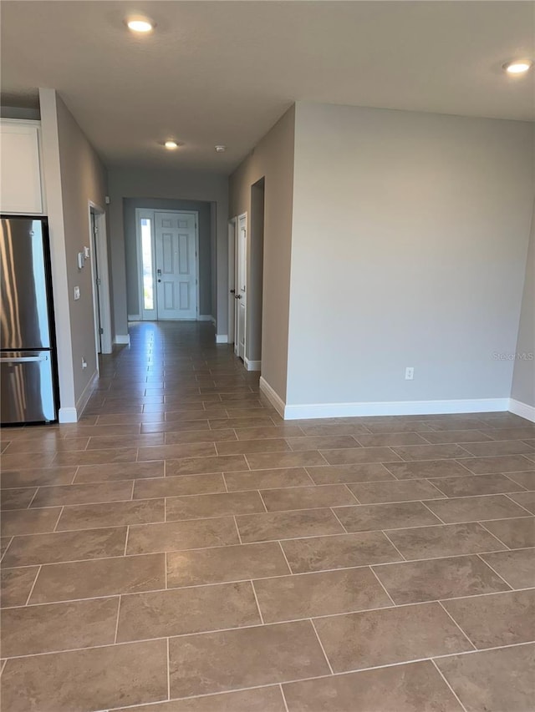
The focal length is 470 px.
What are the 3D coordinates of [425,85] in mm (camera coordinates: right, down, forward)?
(1091, -1874, 3270)

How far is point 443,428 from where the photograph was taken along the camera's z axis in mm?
4137

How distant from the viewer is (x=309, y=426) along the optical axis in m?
4.08

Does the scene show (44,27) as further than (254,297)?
No

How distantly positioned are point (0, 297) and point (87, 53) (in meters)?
1.87

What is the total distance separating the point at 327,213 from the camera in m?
3.92

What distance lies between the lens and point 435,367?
443cm

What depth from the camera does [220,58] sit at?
9.41 ft

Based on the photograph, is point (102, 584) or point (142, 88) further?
point (142, 88)

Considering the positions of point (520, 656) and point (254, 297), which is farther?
point (254, 297)

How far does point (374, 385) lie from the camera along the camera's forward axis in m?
4.36

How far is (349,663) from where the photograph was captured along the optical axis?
5.58 ft

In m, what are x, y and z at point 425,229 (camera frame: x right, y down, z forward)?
(1.39, -1.11, 4.14)

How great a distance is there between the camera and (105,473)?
3.11 m

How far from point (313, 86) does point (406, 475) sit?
9.13ft

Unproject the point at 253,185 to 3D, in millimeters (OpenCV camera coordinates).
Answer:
(-159, -1966, 5445)

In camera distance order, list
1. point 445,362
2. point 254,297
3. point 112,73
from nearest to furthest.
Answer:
point 112,73, point 445,362, point 254,297

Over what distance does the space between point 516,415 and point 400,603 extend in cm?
316

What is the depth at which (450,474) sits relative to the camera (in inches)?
128

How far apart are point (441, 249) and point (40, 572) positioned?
3.83 metres

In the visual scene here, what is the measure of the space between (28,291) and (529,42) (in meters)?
3.69

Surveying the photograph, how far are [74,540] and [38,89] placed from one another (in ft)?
10.6

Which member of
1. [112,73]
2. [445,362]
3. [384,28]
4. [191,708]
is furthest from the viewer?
[445,362]
